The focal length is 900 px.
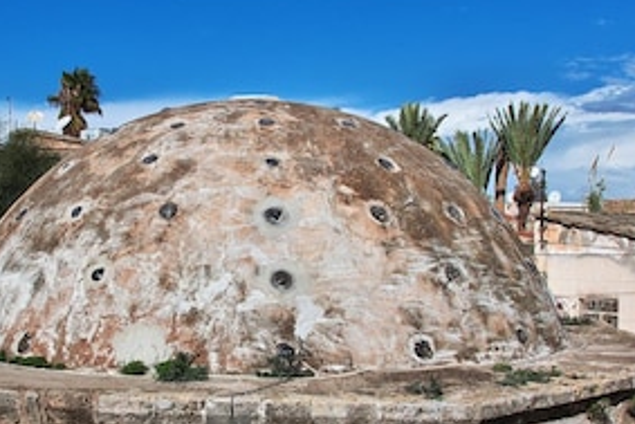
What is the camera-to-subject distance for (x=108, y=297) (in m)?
5.33

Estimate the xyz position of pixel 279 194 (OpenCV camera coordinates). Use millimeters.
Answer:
(-248, -110, 5698)

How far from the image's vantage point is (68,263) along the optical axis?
558 centimetres

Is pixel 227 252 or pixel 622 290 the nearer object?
pixel 227 252

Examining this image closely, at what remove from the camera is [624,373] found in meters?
5.39

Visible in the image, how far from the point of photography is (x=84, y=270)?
18.0 ft

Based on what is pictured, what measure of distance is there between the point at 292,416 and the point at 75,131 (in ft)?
89.5

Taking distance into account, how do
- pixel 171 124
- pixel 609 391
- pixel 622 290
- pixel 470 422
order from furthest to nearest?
pixel 622 290 → pixel 171 124 → pixel 609 391 → pixel 470 422

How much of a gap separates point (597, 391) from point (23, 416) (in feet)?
10.2

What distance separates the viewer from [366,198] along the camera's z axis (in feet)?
19.2

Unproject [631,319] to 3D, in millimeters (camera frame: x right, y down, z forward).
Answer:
(4767, 1668, 14326)

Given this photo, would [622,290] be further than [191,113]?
Yes

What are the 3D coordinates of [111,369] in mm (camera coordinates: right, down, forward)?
(-1190, 904, 5076)

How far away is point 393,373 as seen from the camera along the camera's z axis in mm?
5036

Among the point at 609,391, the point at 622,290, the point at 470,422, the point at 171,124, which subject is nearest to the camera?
the point at 470,422

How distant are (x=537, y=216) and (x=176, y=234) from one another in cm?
1166

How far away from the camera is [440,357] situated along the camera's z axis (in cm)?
538

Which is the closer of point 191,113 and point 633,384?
point 633,384

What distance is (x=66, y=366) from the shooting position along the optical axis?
5.18 meters

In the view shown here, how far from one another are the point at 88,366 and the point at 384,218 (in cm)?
206

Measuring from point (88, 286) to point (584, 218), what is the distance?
1196 centimetres

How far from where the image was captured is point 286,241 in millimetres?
5483

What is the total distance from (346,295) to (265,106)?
1.84m
